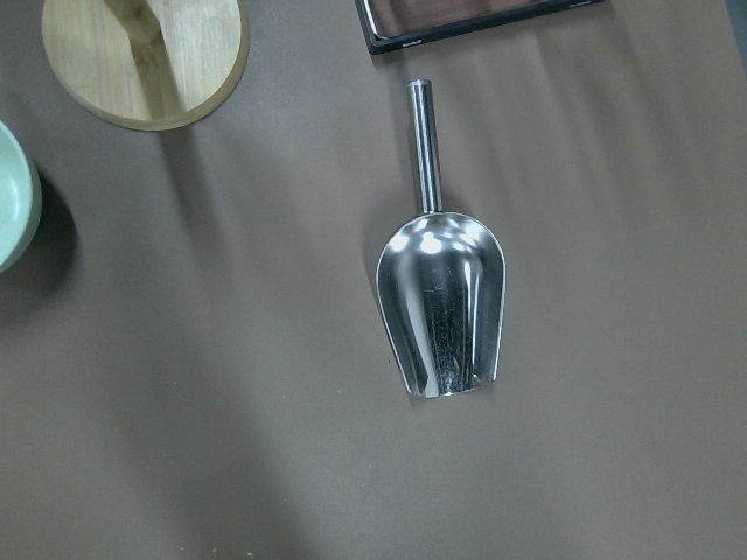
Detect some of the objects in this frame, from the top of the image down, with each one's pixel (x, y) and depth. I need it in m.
- wooden paper towel holder: [135, 64]; 0.401 m
- mint green bowl: [20, 189]; 0.384 m
- metal scoop: [440, 277]; 0.405 m

